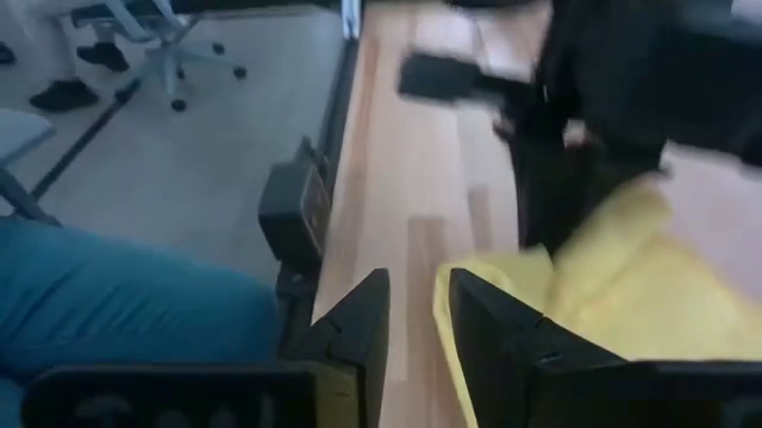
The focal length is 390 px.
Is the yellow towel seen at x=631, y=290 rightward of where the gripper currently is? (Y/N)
Y.
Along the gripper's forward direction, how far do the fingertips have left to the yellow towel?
93 millimeters.
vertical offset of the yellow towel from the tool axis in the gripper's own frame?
Down 61 millimeters.
